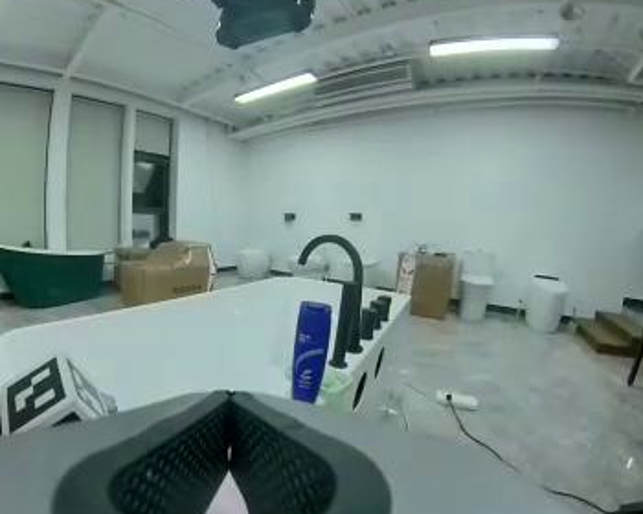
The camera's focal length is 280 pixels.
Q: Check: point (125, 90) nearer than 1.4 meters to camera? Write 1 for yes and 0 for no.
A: 0
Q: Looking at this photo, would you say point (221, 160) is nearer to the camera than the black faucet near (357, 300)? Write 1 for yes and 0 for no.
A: 0
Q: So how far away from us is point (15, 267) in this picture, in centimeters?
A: approx. 153.2 centimeters
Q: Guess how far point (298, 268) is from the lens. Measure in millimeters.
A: approx. 3728 millimeters
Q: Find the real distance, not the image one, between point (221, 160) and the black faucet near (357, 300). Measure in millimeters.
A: approx. 4514 millimeters
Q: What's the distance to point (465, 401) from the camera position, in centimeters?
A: approx. 140.8 centimeters
